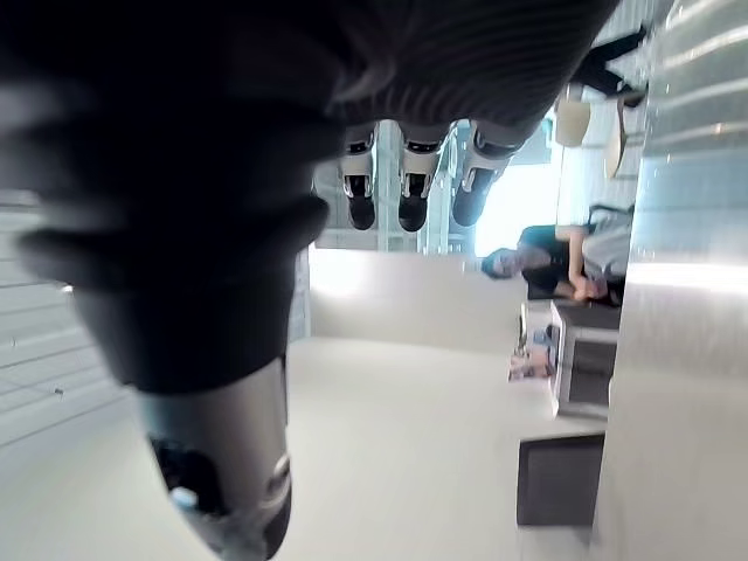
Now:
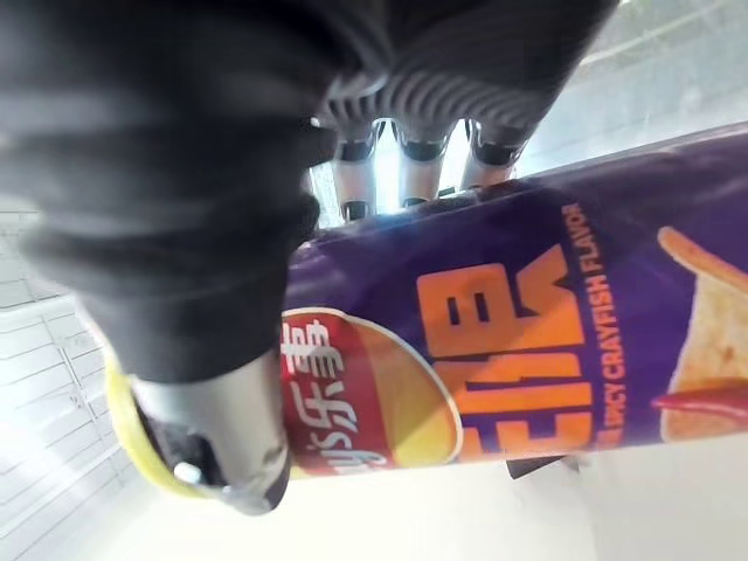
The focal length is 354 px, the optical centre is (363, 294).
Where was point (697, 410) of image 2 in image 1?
out of view
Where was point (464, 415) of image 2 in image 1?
out of view
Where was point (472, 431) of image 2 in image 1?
out of view
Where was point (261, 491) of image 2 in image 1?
on the gripper
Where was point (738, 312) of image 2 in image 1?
out of view
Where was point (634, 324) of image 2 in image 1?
out of view
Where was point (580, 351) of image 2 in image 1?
out of view
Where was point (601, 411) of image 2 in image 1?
out of view
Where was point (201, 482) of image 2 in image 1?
on the gripper
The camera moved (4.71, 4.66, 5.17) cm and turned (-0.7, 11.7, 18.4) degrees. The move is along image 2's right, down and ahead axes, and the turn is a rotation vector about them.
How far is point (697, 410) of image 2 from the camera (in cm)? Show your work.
In image 1: out of view, so can't triangulate
Estimated depth ≈ 7.6 cm
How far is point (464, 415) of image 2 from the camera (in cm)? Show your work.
In image 1: out of view, so can't triangulate
Estimated depth ≈ 8.2 cm
